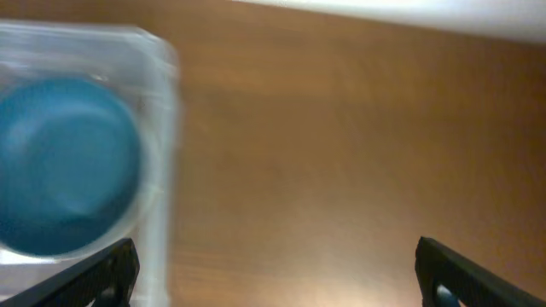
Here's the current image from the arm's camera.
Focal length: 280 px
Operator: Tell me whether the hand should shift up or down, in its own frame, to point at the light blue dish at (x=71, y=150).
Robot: down
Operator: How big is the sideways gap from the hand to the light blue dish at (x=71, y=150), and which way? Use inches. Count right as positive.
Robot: -10.2
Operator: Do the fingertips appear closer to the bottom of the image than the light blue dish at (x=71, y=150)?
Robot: yes
